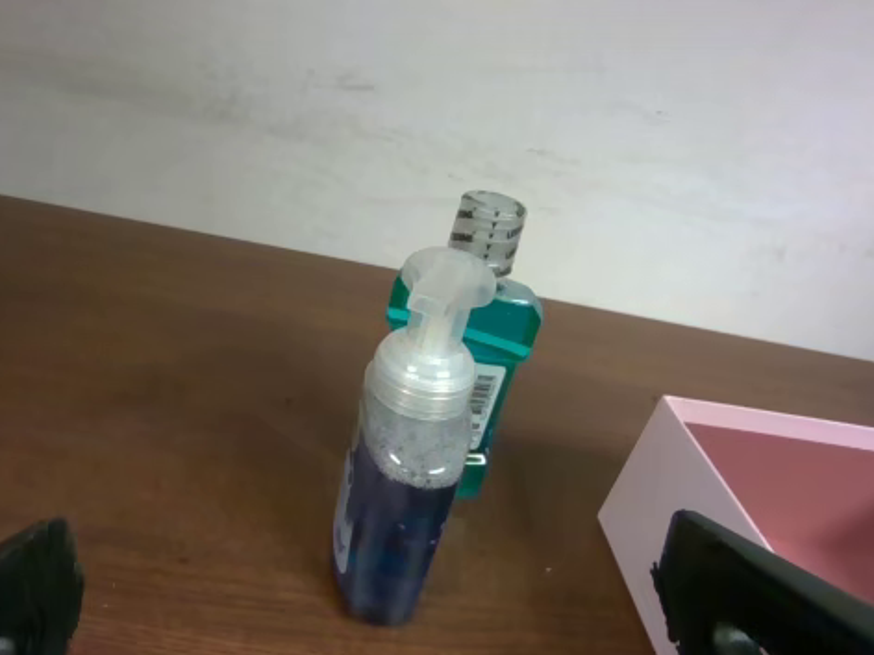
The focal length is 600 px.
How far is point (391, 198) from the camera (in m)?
0.59
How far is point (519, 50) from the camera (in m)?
0.52
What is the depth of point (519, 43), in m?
0.52
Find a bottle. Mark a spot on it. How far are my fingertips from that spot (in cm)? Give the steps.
Where the fingertips would meet: pixel (369, 547), depth ≈ 9.5 cm
Bottle: pixel (404, 461), depth ≈ 23.0 cm
Ahead = object depth - fingertip depth = 23.0 - 9.5 = 13.5 cm
Right of the fingertips ≈ 1.2 cm
Down from the fingertips ≈ 1.5 cm
Total distance = √(ahead² + right² + down²) = √(13.5² + 1.2² + 1.5²) = 13.6 cm
